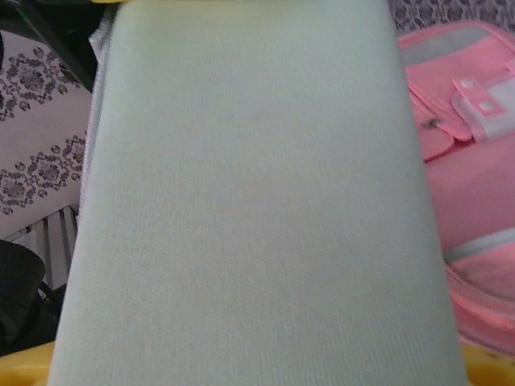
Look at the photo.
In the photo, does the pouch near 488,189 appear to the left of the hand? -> nope
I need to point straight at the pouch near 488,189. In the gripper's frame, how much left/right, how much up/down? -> right: 18.5 cm, then down: 2.6 cm
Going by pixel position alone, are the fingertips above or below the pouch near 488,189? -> below
